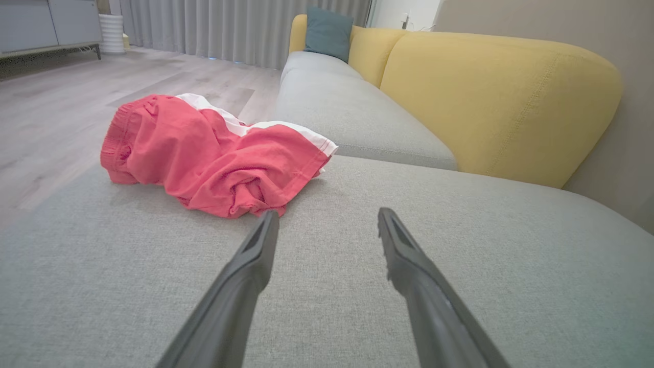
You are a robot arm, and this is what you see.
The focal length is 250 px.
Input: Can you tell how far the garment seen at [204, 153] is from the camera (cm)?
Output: It's roughly 29.5cm from the lens.
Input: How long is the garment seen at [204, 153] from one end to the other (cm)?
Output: Maybe 23.1cm.
